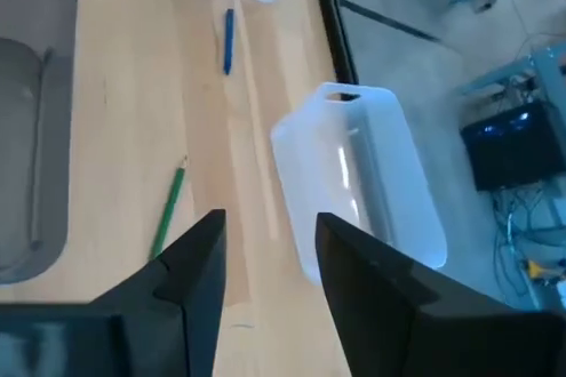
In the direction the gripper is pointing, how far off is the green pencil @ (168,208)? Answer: 19cm
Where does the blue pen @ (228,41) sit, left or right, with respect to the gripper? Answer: Left
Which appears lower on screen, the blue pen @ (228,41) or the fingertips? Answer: The fingertips
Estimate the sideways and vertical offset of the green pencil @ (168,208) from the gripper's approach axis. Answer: Left by 6cm; down by 9cm
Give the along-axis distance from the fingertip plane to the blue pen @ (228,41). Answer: 34cm
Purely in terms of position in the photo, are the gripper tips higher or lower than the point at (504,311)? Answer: Higher
